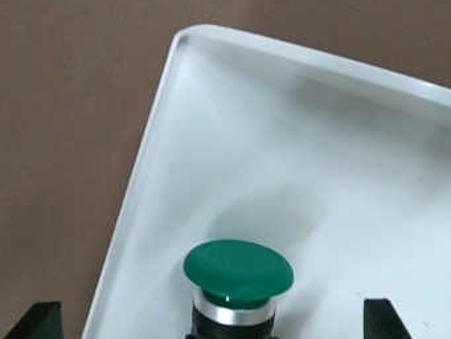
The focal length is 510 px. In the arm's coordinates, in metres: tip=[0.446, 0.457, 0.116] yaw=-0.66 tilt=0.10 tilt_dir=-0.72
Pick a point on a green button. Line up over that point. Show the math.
Green button: pixel (233, 311)
Going straight down, the gripper lands at: (212, 306)
Offset right in the picture ≈ 0.006 m
Offset up in the picture ≈ -0.001 m
Picture right, in the arm's axes = (cos(yaw), sin(yaw)) = (cos(-0.66), sin(-0.66)) = (0.790, -0.613)
Picture up, in the arm's axes = (-sin(yaw), cos(yaw)) = (0.613, 0.790)
Move = offset right × picture right + offset up × picture up = 0.006 × (0.790, -0.613) + (-0.001) × (0.613, 0.790) = (0.004, -0.004) m
Target = tip + move = (0.446, 0.457) + (0.004, -0.004) = (0.450, 0.453) m
Distance to move = √(0.004² + (-0.004)²) = 0.006 m
Already lined up (within 0.02 m)? 0.006 < 0.02, so yes
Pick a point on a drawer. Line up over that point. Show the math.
Drawer: pixel (258, 146)
Going straight down, the gripper lands at: (212, 306)
Offset right in the picture ≈ 0.019 m
Offset up in the picture ≈ 0.048 m
Picture right, in the arm's axes = (cos(yaw), sin(yaw)) = (cos(-0.66), sin(-0.66)) = (0.790, -0.613)
Picture up, in the arm's axes = (-sin(yaw), cos(yaw)) = (0.613, 0.790)
Move = offset right × picture right + offset up × picture up = 0.019 × (0.790, -0.613) + 0.048 × (0.613, 0.790) = (0.044, 0.026) m
Target = tip + move = (0.446, 0.457) + (0.044, 0.026) = (0.490, 0.483) m
Distance to move = √(0.044² + 0.026²) = 0.051 m
Already lined up (within 0.02 m)? 0.051 ≥ 0.02, so no
